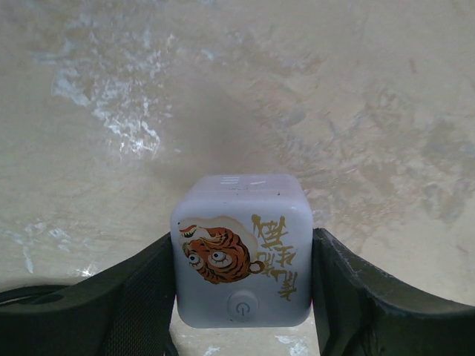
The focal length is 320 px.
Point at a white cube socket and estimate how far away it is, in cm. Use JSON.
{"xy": [241, 219], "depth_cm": 11.9}
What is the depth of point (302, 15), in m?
0.234
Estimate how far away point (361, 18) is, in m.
0.246
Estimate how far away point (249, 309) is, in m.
0.124
